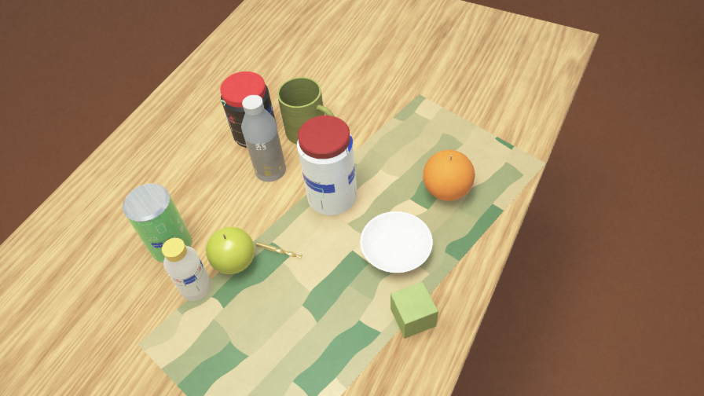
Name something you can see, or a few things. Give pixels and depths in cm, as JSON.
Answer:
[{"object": "bottle", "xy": [185, 269], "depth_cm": 78.3}, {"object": "bowl", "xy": [396, 242], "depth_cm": 88.1}, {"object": "mug", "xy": [299, 97], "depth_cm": 101.8}]

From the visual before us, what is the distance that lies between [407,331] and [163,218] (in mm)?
371

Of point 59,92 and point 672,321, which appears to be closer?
point 672,321

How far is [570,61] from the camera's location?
110.5 centimetres

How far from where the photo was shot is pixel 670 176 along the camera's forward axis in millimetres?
1886

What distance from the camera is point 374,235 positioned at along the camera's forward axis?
886 millimetres

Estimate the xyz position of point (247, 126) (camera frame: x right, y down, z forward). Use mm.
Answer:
(-160, -108, 879)

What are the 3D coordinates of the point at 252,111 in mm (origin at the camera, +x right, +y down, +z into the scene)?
(-147, -128, 855)

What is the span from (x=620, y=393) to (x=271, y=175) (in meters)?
1.119

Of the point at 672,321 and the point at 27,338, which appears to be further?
the point at 672,321

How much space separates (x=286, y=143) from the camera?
40.22 inches

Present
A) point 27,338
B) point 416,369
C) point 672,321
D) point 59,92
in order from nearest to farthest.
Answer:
point 416,369, point 27,338, point 672,321, point 59,92

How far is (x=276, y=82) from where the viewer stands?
111.8cm

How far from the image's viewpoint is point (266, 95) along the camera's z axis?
95.6 centimetres

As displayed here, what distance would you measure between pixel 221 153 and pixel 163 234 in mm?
233

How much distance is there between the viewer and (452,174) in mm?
871

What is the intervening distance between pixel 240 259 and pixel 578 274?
1.203 metres

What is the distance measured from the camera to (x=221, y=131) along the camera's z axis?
41.25 inches
